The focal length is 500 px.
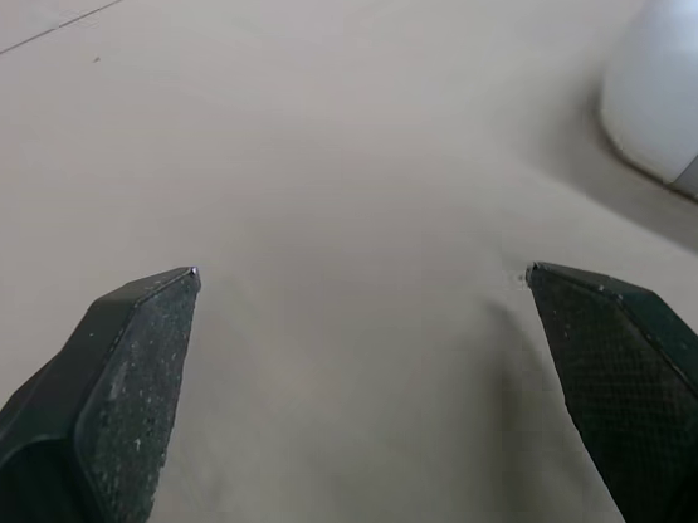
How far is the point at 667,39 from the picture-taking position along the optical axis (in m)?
0.120

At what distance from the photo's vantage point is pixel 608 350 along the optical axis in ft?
0.242

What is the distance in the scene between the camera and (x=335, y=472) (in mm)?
96

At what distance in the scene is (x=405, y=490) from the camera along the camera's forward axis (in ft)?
0.308

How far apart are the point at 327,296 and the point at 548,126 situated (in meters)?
0.094

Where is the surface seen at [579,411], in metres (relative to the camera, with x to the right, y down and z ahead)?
(0.038, 0.025, 0.081)

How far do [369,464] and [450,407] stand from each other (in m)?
0.020

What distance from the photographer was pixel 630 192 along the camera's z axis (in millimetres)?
142

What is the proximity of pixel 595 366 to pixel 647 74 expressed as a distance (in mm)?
88

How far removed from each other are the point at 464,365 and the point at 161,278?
0.065 meters

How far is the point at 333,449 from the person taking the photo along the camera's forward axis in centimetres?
9.8

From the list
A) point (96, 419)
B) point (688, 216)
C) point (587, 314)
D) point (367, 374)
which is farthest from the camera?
point (688, 216)

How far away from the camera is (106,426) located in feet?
0.199

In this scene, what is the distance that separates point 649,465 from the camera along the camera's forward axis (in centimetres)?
6.6

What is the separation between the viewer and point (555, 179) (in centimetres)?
14.4

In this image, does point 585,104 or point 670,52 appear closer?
point 670,52

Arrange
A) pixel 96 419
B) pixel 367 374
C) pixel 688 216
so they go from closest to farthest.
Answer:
pixel 96 419, pixel 367 374, pixel 688 216

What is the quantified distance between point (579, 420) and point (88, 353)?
0.075 meters

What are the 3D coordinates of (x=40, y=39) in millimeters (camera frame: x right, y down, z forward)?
(-124, -90, 194)

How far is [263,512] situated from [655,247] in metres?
0.117

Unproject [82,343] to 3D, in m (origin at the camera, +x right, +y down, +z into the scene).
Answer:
(-0.035, 0.011, 0.065)

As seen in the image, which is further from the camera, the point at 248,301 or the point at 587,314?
the point at 248,301

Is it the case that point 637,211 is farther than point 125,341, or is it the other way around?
point 637,211
